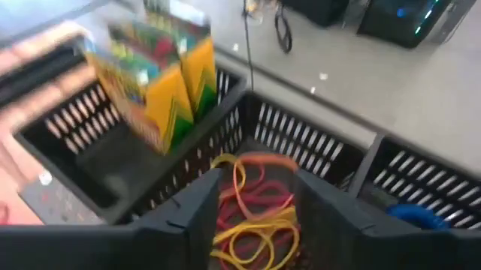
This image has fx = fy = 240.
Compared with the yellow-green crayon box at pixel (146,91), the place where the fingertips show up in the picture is lower.
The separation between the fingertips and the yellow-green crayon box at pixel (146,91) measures 89 mm.
